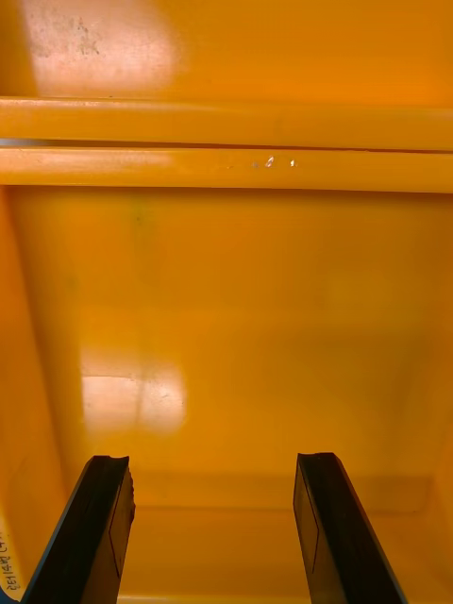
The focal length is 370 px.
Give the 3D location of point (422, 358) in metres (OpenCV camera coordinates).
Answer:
(0.141, 0.045, 0.253)

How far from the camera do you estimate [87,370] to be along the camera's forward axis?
26.1 cm

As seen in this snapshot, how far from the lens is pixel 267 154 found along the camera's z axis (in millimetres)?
147

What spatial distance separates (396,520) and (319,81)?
336 millimetres

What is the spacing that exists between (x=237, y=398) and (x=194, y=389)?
0.031 m

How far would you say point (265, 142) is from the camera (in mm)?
145

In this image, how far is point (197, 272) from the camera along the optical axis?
0.231 metres

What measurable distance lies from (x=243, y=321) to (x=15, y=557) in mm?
209

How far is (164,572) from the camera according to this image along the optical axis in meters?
0.271

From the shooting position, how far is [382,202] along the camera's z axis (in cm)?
21.4

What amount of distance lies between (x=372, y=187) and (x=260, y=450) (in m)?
0.215

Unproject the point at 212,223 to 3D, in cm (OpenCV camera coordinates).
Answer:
(-0.3, -4.1, 22.0)

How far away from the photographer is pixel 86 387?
26.6cm

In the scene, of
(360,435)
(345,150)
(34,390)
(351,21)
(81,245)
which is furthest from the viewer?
(360,435)

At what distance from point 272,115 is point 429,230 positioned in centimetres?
13.5

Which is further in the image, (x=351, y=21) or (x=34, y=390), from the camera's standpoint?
(x=34, y=390)

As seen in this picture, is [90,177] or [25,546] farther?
[25,546]

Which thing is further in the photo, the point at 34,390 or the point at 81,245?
the point at 34,390

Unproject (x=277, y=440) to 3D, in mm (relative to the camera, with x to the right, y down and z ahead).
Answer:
(46, 112, 281)

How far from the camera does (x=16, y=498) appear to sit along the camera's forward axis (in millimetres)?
235

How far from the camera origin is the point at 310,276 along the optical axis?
231mm

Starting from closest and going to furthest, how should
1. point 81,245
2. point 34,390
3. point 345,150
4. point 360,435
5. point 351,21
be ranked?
point 345,150 → point 351,21 → point 81,245 → point 34,390 → point 360,435

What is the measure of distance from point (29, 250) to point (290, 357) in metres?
0.182
